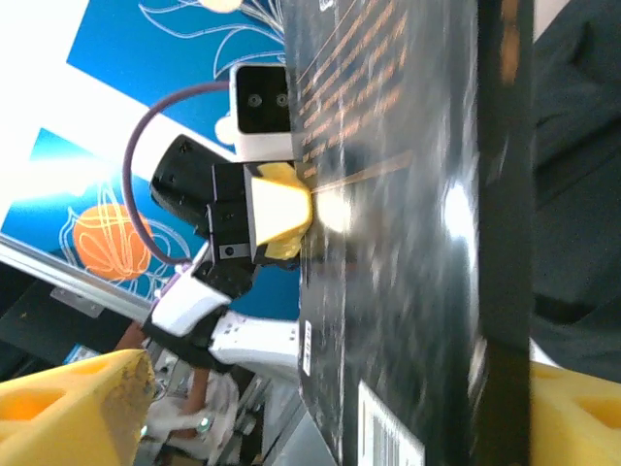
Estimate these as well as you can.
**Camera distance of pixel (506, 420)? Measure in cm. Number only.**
6.2

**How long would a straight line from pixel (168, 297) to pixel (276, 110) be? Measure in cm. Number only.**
32.4

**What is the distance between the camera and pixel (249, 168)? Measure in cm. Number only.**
21.0

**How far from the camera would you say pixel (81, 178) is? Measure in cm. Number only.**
72.7

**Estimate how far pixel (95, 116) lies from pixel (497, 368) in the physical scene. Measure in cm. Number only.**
80.6

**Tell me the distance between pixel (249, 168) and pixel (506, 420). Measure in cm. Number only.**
17.5

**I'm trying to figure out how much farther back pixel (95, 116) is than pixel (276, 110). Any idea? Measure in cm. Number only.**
45.9

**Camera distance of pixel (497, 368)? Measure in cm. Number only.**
6.0

